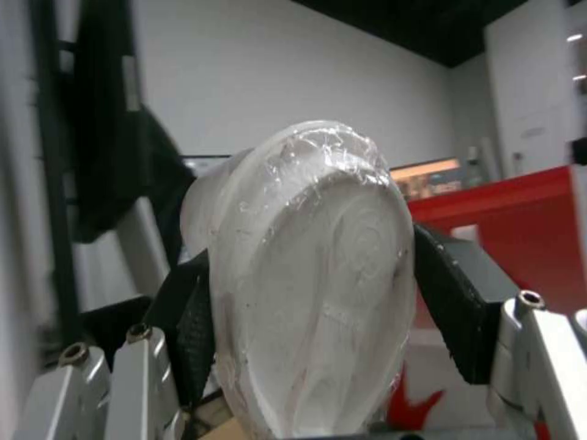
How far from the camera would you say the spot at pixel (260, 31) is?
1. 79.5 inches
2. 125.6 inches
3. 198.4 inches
2
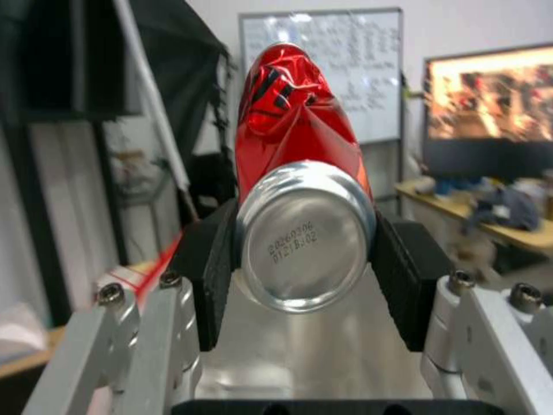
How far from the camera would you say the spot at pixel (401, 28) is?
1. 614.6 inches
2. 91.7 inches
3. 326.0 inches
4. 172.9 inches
2
